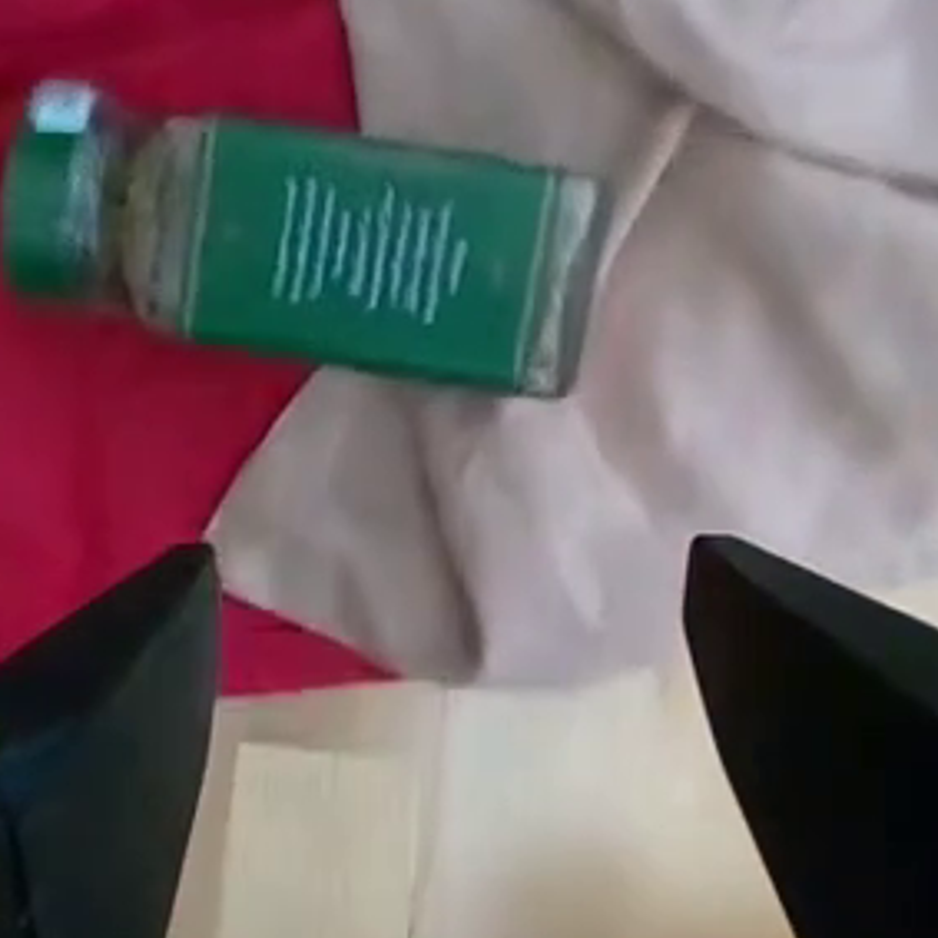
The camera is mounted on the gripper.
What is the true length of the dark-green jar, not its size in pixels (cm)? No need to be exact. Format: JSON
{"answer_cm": 11}
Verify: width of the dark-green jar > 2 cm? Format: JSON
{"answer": true}
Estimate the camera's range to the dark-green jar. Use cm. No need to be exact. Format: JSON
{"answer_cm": 19}
